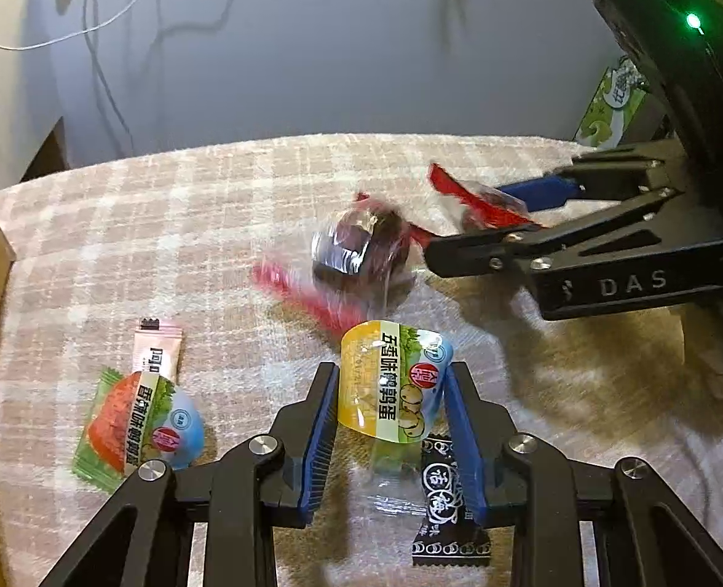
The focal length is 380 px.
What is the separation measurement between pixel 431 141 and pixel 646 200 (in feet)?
0.59

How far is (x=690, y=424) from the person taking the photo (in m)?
0.14

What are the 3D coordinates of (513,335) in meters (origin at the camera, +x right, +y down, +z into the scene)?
(0.070, 0.020, 0.166)

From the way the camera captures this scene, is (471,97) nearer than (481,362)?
No

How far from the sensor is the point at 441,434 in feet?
0.44

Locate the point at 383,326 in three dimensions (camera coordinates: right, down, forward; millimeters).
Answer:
(7, 11, 122)

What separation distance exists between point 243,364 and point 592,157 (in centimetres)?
19.6

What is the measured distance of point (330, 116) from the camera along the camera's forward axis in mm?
645

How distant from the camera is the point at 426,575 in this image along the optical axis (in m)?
0.10

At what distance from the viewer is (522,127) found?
0.74 m

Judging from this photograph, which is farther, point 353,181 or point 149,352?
point 353,181

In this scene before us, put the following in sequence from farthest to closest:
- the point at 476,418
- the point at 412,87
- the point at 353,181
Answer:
the point at 412,87 → the point at 353,181 → the point at 476,418

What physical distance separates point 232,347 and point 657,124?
1019mm

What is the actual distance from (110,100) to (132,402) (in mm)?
643

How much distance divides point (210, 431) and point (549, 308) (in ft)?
0.41

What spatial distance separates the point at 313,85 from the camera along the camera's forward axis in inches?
23.06

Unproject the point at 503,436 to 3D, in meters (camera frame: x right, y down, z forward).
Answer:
(0.033, 0.034, 0.079)

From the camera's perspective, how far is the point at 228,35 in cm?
47.2

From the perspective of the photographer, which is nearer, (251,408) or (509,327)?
(251,408)

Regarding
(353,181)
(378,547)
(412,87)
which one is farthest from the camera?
(412,87)

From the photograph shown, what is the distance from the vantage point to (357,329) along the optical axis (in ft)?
0.41

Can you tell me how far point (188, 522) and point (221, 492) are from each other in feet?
0.06

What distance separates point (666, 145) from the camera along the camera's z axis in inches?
4.92
